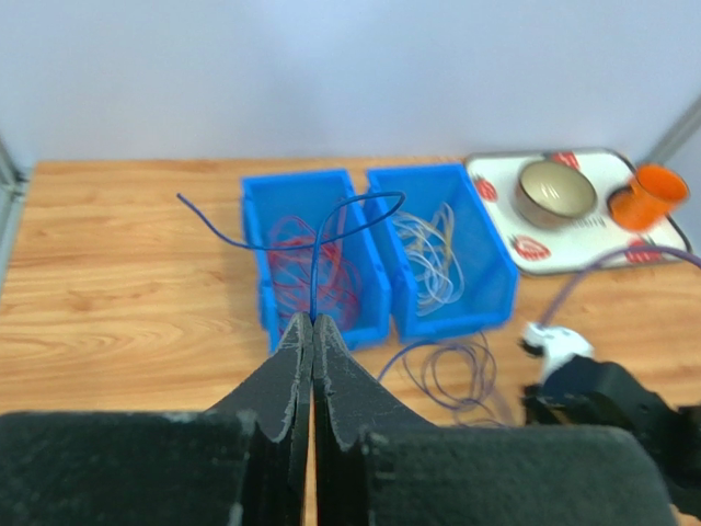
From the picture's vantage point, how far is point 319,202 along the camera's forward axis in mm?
701

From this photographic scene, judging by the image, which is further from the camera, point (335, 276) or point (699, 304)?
point (699, 304)

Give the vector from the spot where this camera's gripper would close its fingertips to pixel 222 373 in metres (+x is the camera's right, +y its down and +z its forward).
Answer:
(-0.152, 0.121, 0.442)

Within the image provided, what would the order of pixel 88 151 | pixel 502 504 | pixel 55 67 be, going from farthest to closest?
pixel 88 151 > pixel 55 67 > pixel 502 504

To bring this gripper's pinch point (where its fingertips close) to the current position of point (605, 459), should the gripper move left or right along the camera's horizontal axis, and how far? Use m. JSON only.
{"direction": "right", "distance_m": 0.029}

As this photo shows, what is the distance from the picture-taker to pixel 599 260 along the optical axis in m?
0.771

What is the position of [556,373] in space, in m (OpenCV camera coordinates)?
(0.182, 0.098, 0.430)

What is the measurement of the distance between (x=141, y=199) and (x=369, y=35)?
42.2 cm

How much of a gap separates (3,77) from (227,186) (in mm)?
339

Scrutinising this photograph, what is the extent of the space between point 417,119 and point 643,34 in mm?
358

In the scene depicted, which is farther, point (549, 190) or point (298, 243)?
point (549, 190)

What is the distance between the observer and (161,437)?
31 millimetres

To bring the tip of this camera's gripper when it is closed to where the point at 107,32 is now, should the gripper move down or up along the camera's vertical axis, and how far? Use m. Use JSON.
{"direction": "up", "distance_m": 0.320}

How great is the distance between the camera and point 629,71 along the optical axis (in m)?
0.811

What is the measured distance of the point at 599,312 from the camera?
752mm

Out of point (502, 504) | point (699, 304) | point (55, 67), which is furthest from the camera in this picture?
point (699, 304)

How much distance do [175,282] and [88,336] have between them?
133 mm

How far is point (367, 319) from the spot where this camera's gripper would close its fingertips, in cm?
48.9

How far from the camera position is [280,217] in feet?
2.320

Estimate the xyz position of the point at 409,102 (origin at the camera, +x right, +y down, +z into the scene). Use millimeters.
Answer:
(94, -261, 779)

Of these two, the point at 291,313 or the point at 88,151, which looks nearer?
the point at 291,313

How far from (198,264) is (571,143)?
72.7 cm

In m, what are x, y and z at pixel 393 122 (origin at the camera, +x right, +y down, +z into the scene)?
(0.071, -0.238, 0.809)

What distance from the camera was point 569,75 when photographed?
31.22 inches

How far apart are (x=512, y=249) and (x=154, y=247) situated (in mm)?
562

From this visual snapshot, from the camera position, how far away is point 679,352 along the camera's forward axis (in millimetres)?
734

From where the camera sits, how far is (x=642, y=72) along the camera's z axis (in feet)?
2.680
